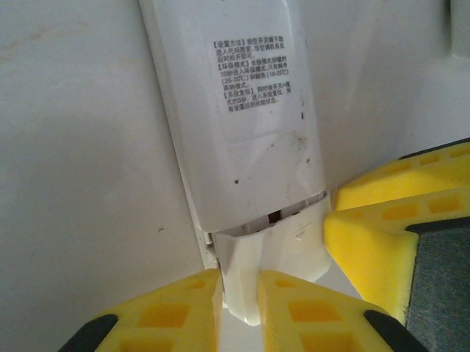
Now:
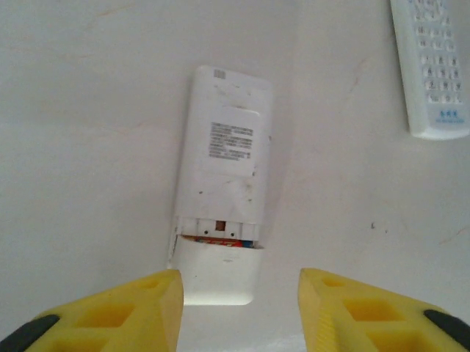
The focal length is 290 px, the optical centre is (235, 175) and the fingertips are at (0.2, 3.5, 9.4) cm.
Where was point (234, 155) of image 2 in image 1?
[268, 95]
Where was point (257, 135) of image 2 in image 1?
[290, 44]
